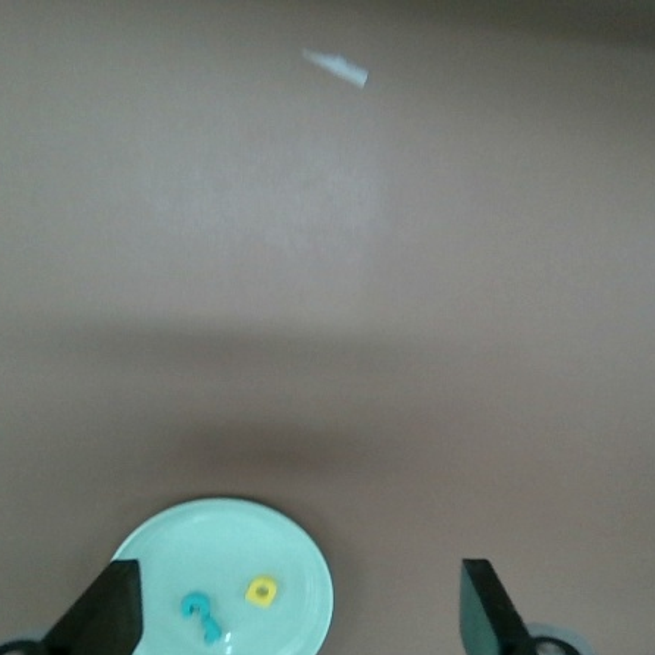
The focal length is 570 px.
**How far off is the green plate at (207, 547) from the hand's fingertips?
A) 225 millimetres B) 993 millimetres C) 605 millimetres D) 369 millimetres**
D

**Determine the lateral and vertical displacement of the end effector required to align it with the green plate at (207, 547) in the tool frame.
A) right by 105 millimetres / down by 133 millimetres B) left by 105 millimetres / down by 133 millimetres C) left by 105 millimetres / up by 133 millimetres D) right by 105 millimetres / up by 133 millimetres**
B

